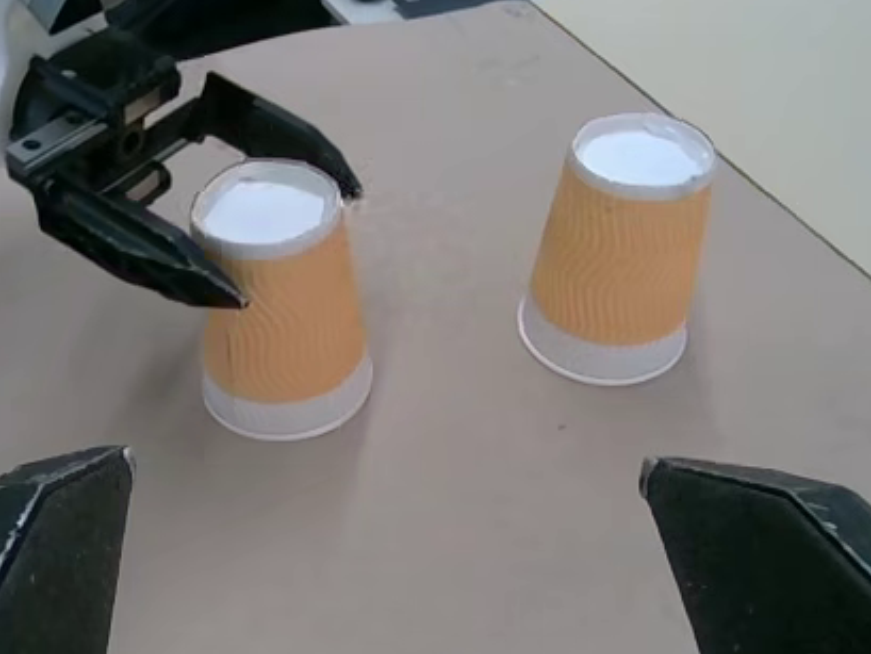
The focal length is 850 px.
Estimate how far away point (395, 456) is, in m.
0.322
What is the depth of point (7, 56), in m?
0.279
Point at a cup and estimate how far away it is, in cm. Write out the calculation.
Pixel: (612, 282)
Edge pixels: (593, 381), (638, 114)
Size in the image = sqrt((638 - 593)**2 + (381 - 114)**2) = 271 px
Actual size ~ 10.3 cm
Depth = focal length * actual size / size in the image = 850 * 10.3 / 271 = 32.3 cm
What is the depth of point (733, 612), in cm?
8.5
